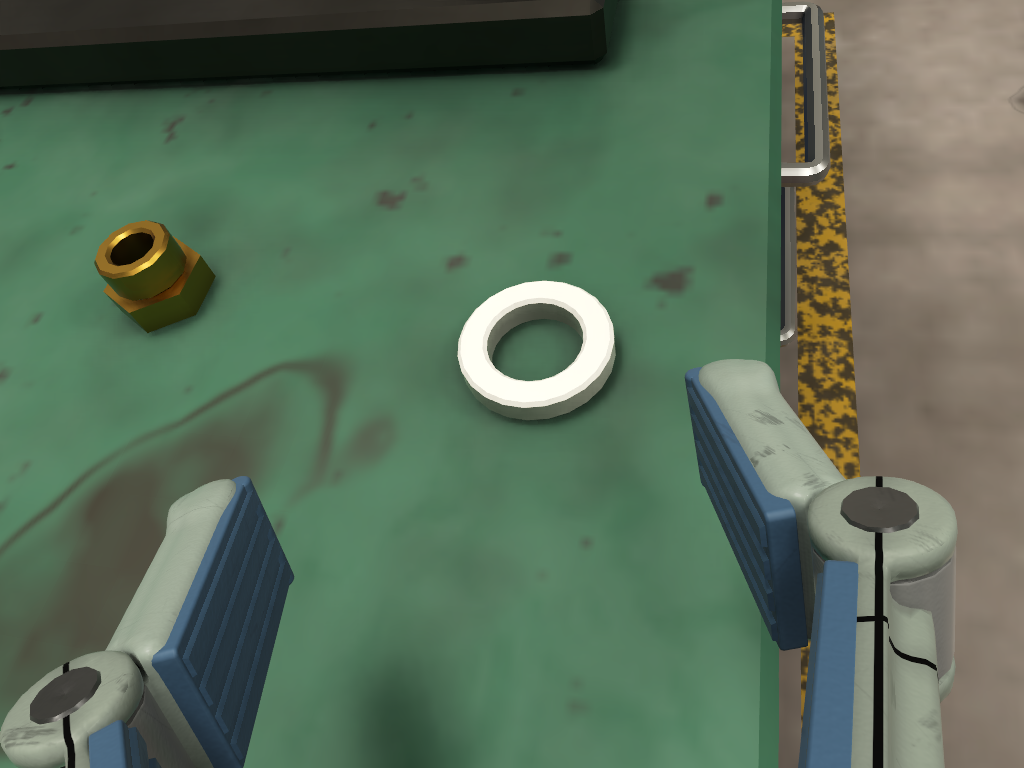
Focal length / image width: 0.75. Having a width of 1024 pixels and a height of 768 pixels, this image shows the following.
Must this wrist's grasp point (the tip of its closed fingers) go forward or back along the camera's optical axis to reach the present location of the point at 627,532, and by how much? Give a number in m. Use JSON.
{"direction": "forward", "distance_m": 0.052}

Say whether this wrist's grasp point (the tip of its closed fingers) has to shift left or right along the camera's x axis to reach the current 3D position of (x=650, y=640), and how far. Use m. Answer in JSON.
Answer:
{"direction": "right", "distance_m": 0.034}

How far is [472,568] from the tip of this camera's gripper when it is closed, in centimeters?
5.9

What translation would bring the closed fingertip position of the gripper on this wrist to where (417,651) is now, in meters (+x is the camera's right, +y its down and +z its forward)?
(-0.016, 0.039, 0.045)

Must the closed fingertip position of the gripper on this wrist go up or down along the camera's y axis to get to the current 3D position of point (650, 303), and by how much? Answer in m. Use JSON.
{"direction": "up", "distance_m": 0.042}

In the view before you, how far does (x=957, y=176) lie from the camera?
1.333 meters

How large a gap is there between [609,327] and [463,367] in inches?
1.56

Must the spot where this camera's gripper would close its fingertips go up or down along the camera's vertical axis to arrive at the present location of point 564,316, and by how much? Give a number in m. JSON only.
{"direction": "up", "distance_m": 0.038}

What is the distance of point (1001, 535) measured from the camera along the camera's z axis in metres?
0.986

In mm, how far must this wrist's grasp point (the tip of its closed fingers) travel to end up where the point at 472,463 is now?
70

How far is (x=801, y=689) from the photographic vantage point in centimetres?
92.7

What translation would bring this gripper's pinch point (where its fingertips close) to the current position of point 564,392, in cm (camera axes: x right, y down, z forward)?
(1.8, -1.8, 6.7)

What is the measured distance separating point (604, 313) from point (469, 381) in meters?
0.040

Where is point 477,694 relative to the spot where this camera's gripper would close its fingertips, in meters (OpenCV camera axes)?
(-0.002, 0.046, 0.038)

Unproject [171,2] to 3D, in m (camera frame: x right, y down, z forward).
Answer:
(-0.137, -0.153, 0.310)

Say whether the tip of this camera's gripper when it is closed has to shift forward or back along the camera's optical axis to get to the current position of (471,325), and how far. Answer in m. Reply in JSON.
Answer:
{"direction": "forward", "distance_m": 0.085}

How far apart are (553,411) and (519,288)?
0.040 meters

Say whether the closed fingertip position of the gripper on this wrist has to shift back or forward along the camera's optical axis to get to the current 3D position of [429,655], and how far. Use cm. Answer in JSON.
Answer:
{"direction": "forward", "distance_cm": 4.4}

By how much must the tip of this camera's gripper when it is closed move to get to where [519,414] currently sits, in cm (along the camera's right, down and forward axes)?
(0.7, -1.2, 7.2)

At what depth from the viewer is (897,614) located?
0.079 meters
